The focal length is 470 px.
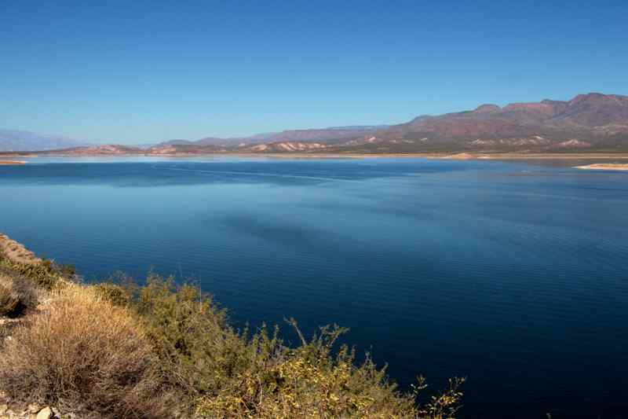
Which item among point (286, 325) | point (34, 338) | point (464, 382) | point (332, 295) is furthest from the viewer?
point (332, 295)

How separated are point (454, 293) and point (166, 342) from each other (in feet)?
39.7

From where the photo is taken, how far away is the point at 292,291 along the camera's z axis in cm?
1814

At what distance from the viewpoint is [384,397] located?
8.30 m

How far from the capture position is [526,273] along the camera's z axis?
67.2ft

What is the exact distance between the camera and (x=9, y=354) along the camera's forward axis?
629 cm

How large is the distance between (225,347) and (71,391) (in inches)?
111

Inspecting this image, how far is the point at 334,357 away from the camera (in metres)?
12.3

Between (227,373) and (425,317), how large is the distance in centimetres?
922

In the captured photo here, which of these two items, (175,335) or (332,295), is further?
(332,295)

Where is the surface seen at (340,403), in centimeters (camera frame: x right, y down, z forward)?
(33, 241, 578)

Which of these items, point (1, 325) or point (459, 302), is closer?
point (1, 325)

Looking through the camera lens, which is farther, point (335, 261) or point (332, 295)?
point (335, 261)

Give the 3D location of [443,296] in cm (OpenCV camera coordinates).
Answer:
(491, 329, 1759)

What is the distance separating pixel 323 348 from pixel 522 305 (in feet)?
33.8

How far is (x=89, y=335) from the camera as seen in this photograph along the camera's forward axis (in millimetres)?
6570

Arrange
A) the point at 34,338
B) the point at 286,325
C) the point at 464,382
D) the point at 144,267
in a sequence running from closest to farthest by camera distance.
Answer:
1. the point at 34,338
2. the point at 464,382
3. the point at 286,325
4. the point at 144,267

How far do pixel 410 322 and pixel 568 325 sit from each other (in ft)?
16.4

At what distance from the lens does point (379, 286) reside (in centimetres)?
1875

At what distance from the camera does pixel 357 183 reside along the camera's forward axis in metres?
68.8

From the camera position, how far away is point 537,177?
247ft

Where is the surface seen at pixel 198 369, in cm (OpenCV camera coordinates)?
(-202, 279, 810)

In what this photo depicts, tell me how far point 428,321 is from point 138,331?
986 centimetres
